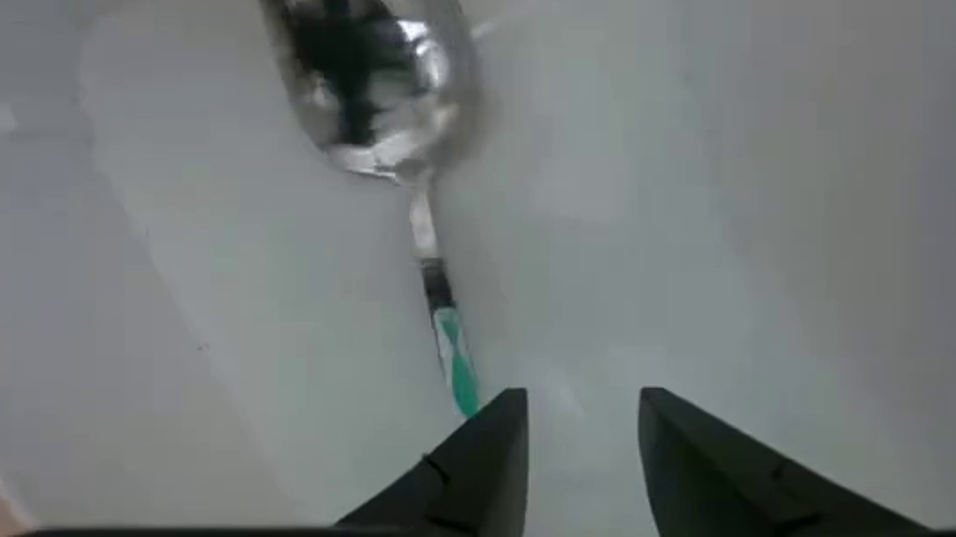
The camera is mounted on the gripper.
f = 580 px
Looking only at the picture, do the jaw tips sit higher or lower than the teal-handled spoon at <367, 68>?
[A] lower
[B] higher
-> [A]
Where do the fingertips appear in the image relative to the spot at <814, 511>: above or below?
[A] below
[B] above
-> [B]
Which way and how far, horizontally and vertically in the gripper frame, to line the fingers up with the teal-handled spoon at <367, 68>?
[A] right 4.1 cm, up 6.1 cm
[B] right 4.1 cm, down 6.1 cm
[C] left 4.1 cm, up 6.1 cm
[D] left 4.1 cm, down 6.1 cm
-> [C]
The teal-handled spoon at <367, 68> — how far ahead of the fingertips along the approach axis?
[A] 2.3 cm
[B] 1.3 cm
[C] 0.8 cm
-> [A]
